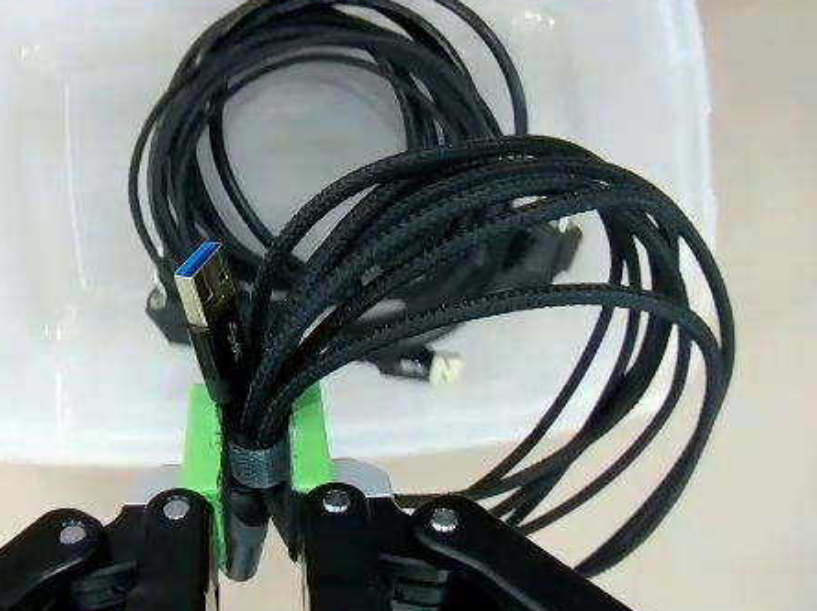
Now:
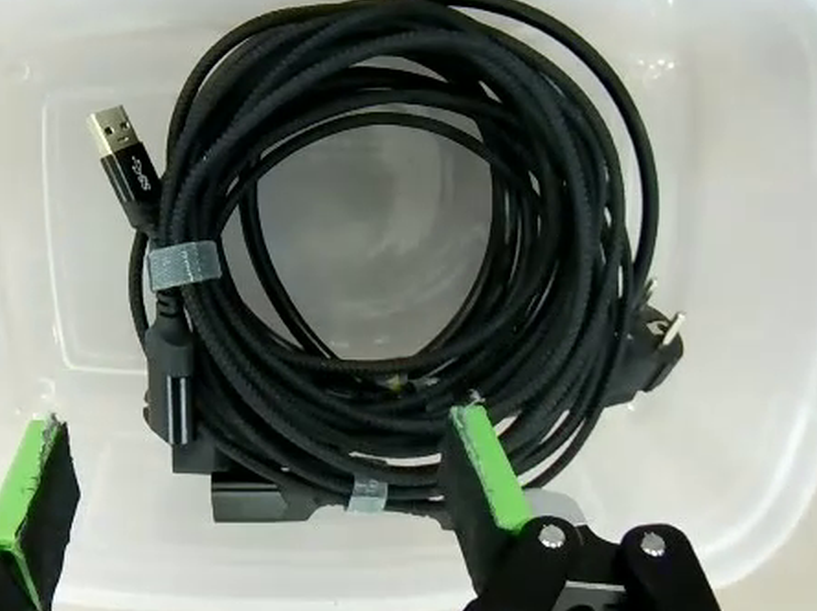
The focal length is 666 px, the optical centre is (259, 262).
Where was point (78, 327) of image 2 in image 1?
[93, 260]
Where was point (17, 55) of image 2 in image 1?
[46, 51]
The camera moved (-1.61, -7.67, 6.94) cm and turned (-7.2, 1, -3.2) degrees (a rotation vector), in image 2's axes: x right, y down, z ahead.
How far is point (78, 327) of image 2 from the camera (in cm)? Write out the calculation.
Match in image 1: (93, 260)
Lens distortion: small
Without the rotation = (93, 260) rotated by (7.2, -1, 3.2) degrees = (82, 166)
Shift in y = 166 - 327 = -161 px
Pixels from centre = 166 - 262 = -96 px
Depth = (focal length * move down - pixels from centre * move ahead) / shift = (666 * (-7.67) - (-96) * 6.94) / (-161) = (-5108.22 - (-666.24)) / (-161) = -4441.98 / (-161) = 27.6 cm
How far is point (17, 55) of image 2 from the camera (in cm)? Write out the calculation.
Match in image 1: (46, 51)
Lens distortion: too large to triangulate
Estimated depth ~ 23.5 cm
